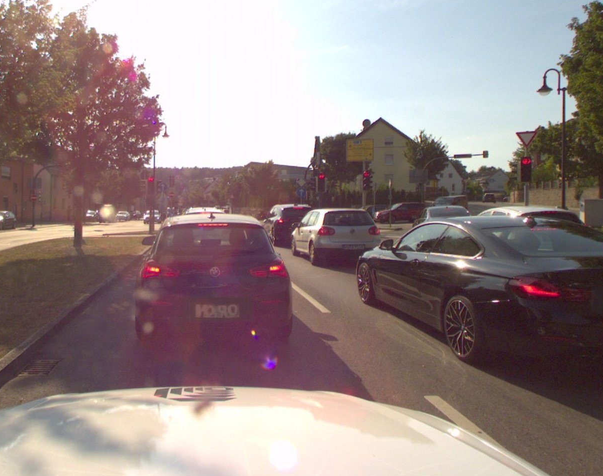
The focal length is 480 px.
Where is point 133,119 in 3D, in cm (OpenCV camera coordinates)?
(-614, -420, 1638)

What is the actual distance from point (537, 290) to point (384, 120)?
70.0m

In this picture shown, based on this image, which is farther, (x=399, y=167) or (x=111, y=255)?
(x=399, y=167)

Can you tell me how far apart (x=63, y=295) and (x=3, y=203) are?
44199 millimetres

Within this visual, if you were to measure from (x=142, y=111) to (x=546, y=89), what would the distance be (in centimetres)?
1612

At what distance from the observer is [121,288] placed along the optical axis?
8.66m

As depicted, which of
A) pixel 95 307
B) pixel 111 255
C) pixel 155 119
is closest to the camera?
pixel 95 307

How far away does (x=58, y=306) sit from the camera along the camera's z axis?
20.8 feet

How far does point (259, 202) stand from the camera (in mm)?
67925

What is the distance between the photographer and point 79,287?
7.76 m

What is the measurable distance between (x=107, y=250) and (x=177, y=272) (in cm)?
1181

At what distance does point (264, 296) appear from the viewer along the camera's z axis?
16.5 ft

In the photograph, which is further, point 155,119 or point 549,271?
point 155,119

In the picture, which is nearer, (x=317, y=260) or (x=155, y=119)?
(x=317, y=260)

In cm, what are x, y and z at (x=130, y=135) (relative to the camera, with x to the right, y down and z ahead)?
(-603, -351, 1582)

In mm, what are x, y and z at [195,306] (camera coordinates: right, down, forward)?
(-1115, 688, 4836)

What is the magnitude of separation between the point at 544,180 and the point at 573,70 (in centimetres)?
6110

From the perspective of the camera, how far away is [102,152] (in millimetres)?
14493

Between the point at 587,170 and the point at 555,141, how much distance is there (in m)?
2.51

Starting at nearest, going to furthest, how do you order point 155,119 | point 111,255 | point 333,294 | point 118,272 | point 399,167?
point 333,294, point 118,272, point 111,255, point 155,119, point 399,167

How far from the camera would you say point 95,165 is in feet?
47.3

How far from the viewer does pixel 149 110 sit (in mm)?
15738

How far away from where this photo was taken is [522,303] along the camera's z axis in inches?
177
